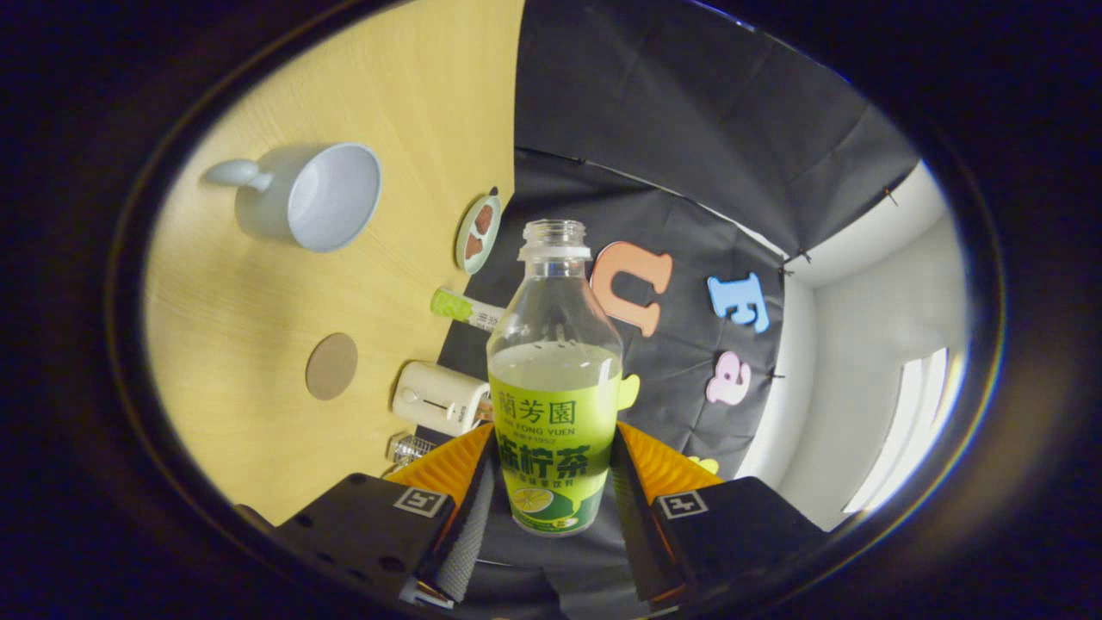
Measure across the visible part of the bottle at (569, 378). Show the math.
Actual size ≈ 6.0 cm
Edges: (489, 378), (621, 378)
Size in the image = 621 - 489 = 132 px
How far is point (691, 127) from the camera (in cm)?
59.8
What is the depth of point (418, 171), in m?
0.367
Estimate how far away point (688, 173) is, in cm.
79.6
